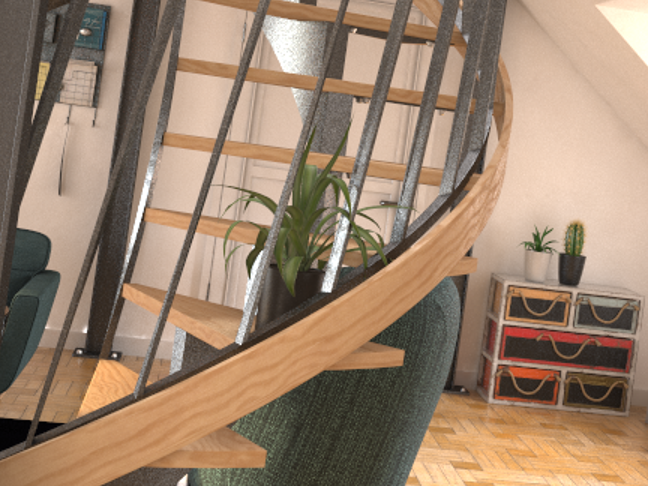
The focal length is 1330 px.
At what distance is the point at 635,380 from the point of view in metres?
7.93

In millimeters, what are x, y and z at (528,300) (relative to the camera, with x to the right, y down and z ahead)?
(1147, 327, 7432)

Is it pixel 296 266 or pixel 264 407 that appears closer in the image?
pixel 296 266

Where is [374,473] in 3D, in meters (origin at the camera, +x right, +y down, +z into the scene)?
(0.17, 0.76, 4.47)

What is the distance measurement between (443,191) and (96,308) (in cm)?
427

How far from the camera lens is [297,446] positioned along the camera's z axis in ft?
14.4

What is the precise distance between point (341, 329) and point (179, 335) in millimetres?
563

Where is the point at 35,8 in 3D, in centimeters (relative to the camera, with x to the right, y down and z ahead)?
(-58, -47, 272)

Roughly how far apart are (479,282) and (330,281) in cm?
461

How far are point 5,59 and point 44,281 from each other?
3264 millimetres

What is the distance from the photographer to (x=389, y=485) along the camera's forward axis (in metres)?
4.53

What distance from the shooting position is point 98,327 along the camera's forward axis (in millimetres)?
7548

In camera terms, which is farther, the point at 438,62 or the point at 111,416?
the point at 438,62

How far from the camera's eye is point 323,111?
4175 mm

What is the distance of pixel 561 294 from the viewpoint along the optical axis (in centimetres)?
743

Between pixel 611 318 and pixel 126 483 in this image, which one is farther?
pixel 611 318

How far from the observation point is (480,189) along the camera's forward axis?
3.59 m

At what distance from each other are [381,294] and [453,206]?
4.39 m

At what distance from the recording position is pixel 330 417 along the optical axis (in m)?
4.36

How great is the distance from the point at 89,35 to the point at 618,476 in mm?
3683

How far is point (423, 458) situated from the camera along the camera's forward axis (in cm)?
605

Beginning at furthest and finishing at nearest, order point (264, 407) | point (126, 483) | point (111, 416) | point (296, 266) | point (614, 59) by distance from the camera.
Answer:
point (614, 59)
point (264, 407)
point (126, 483)
point (296, 266)
point (111, 416)

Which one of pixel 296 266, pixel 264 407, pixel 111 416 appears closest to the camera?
pixel 111 416
